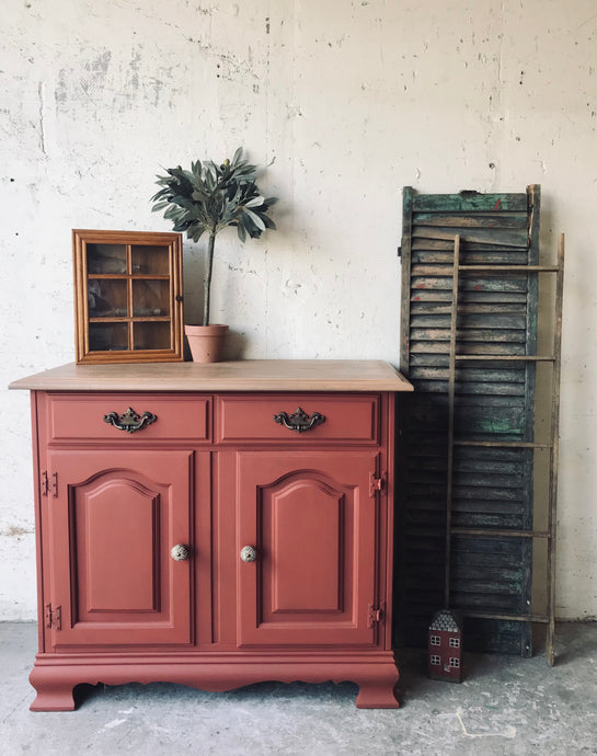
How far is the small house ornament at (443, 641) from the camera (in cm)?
228.3
